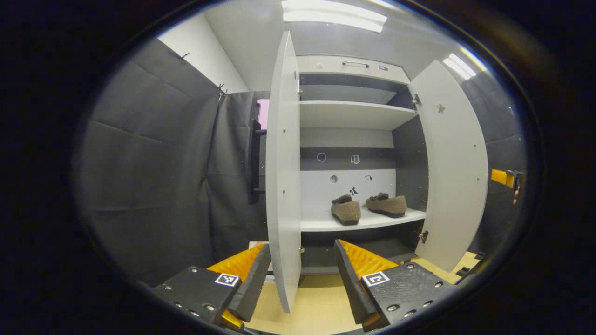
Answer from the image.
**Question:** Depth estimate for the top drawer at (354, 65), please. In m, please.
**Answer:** 0.448 meters

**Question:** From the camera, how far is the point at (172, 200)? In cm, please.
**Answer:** 57.9 centimeters

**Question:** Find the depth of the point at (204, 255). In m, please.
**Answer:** 0.665 meters

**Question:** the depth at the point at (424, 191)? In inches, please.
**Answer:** 15.7 inches

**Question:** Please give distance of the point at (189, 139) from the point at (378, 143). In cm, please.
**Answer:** 111.3 centimeters

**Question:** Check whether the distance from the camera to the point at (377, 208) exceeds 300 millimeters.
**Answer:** yes

